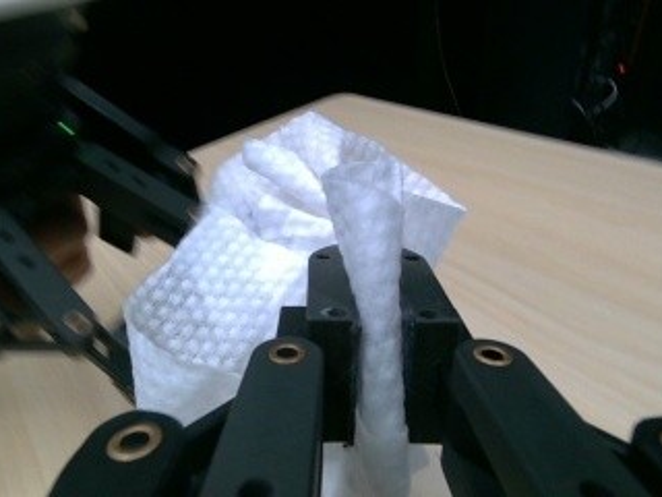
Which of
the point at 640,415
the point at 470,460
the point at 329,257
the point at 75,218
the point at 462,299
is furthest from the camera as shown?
the point at 462,299

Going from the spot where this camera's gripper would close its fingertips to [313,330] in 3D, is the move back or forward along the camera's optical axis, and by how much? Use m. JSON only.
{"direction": "back", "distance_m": 0.035}

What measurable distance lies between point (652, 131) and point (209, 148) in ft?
5.14

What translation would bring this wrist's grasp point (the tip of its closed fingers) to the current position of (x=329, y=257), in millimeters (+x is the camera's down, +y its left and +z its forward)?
(-6, 6, -10)

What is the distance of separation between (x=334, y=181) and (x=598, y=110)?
5.794 feet

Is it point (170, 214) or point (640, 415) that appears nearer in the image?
point (170, 214)

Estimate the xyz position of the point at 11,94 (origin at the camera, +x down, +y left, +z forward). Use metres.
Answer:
(-0.045, 0.093, 0.127)

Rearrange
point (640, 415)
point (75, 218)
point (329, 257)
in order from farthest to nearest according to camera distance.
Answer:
point (640, 415) → point (75, 218) → point (329, 257)

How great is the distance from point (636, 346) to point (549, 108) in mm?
1444

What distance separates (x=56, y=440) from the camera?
0.23 meters

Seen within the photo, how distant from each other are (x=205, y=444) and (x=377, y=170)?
0.203 feet

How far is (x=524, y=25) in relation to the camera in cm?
135.8

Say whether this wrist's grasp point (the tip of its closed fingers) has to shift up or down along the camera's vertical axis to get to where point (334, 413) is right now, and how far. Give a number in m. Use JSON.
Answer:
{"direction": "down", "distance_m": 0.021}

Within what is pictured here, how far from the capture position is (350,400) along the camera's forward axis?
8.0 cm

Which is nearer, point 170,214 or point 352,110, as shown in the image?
point 170,214

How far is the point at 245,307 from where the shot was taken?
11.7 centimetres

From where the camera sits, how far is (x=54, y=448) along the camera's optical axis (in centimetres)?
22.7

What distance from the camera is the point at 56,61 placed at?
134mm

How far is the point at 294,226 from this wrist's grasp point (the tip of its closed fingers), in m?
0.03

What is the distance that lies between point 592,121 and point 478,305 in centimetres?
156.9

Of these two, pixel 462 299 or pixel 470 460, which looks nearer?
pixel 470 460

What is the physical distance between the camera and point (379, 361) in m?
0.08

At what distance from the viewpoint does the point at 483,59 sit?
1.42 m

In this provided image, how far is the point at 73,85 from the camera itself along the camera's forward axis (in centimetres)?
15.6

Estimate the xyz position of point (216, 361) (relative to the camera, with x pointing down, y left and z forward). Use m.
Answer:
(0.027, 0.028, 0.108)

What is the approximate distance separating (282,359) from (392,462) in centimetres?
3.2

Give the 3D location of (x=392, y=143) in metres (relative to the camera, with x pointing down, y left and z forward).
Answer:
(-0.114, -0.067, 0.495)
